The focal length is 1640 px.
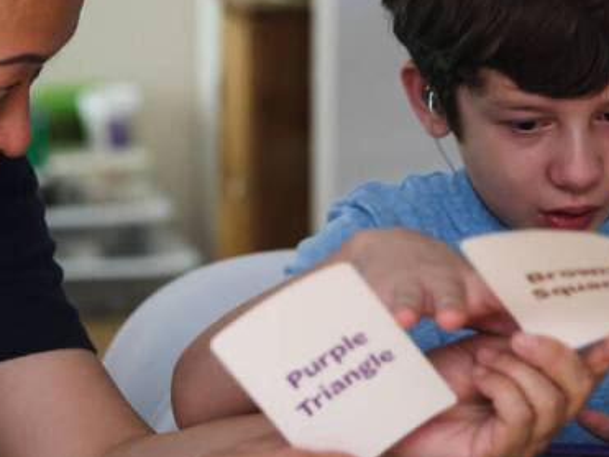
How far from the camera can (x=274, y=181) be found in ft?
13.9

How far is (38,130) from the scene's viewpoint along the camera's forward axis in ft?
15.7

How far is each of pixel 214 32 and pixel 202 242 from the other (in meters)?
0.75

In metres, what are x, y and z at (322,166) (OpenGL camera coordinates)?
(0.04, 0.14, -3.84)

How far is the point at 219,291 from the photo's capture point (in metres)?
1.52

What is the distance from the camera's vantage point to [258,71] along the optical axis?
13.5 feet

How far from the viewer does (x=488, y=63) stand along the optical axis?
54.2 inches

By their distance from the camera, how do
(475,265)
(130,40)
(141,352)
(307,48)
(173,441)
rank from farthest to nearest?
1. (130,40)
2. (307,48)
3. (141,352)
4. (173,441)
5. (475,265)

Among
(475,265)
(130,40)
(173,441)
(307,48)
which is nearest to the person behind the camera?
(475,265)

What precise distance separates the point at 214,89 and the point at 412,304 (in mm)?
3964

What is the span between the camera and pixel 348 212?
1475 mm

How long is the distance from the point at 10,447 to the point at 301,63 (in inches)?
116

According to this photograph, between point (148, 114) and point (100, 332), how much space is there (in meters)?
0.90

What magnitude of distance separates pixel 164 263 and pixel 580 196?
3490 millimetres

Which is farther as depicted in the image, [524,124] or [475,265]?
[524,124]

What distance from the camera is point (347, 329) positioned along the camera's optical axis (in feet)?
3.00

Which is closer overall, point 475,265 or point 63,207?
point 475,265

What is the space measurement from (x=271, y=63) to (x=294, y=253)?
2669 mm

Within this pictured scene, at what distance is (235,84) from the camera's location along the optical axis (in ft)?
14.3

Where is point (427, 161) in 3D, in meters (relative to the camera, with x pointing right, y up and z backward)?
(0.28, 0.15, -3.77)

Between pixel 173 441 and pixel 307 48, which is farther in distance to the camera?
pixel 307 48

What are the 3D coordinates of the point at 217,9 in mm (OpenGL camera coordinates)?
(-262, 659, -4905)

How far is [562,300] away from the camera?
931 millimetres
